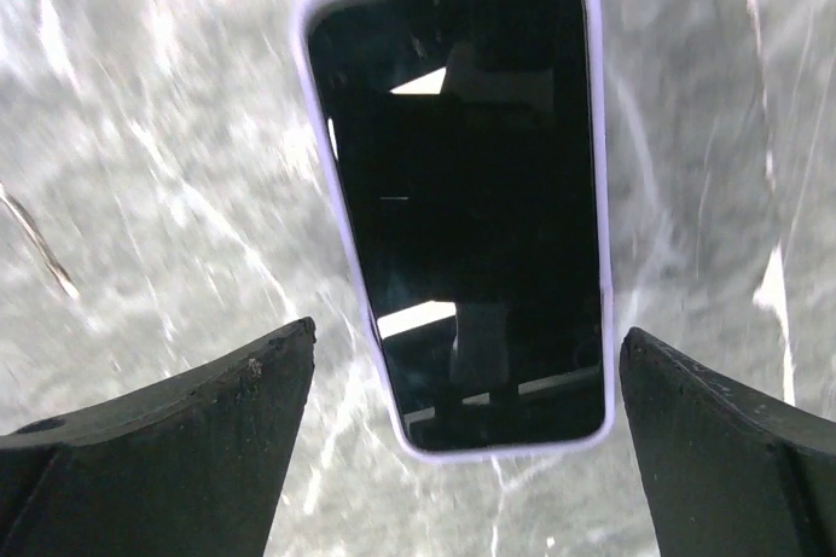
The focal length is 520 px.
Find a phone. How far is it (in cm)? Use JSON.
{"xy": [452, 68], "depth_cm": 13.5}
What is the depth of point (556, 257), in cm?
15.7
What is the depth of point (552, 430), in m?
0.181
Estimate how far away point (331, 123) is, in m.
0.143
